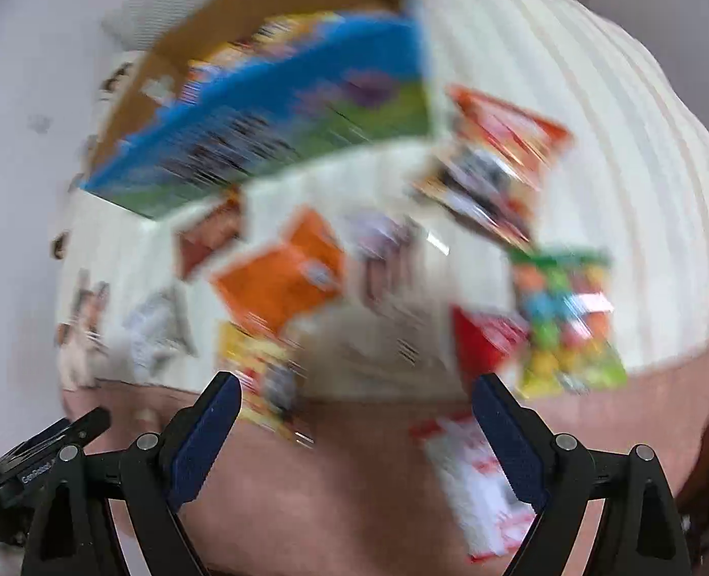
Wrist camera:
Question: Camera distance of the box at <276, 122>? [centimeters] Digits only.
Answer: 18.2

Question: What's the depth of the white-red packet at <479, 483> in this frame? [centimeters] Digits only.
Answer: 17.6

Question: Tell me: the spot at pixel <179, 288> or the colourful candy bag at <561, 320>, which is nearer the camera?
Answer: colourful candy bag at <561, 320>

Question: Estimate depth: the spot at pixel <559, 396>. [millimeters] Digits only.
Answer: 157

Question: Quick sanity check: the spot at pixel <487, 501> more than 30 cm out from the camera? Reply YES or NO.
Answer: NO

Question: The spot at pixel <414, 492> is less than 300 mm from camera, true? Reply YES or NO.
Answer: YES

